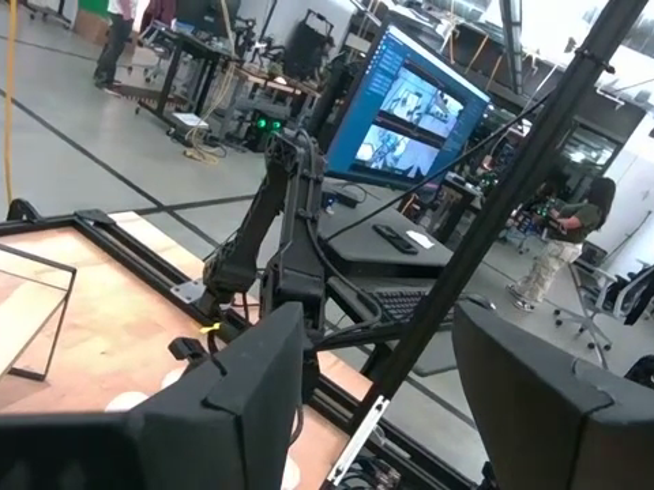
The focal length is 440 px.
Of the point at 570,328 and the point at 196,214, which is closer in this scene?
the point at 196,214

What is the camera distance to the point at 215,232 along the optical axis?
313.3 cm

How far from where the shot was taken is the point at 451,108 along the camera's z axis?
1.378 metres

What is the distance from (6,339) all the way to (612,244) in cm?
605.8

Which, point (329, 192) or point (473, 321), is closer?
point (473, 321)

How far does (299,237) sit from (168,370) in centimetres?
34.2

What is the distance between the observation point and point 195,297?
0.876 metres

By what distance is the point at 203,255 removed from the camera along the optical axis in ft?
9.274

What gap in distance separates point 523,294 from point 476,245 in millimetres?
4012

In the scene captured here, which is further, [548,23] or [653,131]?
[653,131]

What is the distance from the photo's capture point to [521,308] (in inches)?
164.62

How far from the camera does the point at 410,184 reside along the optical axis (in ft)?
4.855

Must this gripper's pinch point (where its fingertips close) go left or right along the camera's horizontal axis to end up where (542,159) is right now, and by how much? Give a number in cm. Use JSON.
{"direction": "right", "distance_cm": 26.8}

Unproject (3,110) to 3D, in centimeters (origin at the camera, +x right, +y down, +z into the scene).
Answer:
(-236.7, -98.2, 328.6)

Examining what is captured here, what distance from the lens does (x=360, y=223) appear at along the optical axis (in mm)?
1337

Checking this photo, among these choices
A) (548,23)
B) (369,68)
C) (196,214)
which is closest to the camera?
(369,68)

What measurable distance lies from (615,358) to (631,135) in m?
2.672

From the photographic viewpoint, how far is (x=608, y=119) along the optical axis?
193.86 inches

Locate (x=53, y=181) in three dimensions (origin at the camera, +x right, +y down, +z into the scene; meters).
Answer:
(-1.702, -0.394, 2.789)

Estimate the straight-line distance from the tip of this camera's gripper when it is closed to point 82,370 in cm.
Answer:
67.6

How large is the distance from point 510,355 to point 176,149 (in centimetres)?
446.6

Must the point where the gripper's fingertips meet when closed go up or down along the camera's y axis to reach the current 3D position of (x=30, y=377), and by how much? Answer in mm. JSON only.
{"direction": "down", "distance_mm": 160}

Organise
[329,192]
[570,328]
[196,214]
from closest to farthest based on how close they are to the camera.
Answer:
[329,192] < [196,214] < [570,328]

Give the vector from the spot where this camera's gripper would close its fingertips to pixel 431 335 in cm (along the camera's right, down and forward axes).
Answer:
(14.5, 11.8, 55.5)

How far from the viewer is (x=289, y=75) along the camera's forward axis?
5.111m

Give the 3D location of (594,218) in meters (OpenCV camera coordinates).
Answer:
(2.312, -0.229, 3.702)

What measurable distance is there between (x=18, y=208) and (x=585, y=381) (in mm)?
1047
